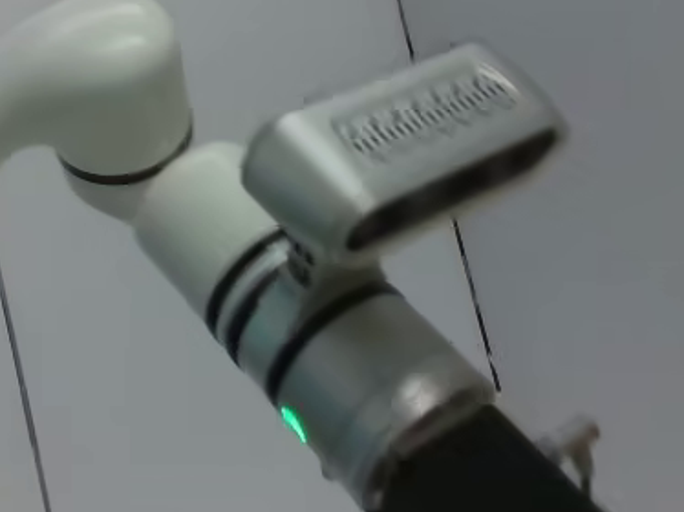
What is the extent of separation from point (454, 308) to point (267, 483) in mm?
226

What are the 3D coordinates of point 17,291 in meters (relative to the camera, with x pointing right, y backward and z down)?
(-0.252, -0.849, 0.028)

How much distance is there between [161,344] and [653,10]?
445 mm

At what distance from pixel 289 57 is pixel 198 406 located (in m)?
0.309

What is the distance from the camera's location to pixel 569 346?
898mm

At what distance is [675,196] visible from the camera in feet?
2.508

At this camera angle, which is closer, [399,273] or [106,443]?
[106,443]

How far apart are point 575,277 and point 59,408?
0.411 metres

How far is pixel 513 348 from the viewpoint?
3.174 feet

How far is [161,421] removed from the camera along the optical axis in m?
0.883

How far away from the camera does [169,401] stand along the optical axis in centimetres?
88.7

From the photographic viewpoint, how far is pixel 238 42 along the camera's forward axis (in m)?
0.937

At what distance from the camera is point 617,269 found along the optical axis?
831 millimetres

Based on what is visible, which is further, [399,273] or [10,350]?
[399,273]

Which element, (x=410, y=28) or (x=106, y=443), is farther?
(x=410, y=28)

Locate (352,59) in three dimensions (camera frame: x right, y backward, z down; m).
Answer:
(0.009, -0.976, -0.174)

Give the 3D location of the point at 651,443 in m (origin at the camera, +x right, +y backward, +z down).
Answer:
(0.224, -0.841, 0.136)

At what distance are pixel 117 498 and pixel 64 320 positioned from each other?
0.144m

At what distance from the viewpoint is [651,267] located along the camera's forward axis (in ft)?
2.623

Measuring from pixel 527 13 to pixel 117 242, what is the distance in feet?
1.203

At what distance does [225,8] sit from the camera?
3.069 ft
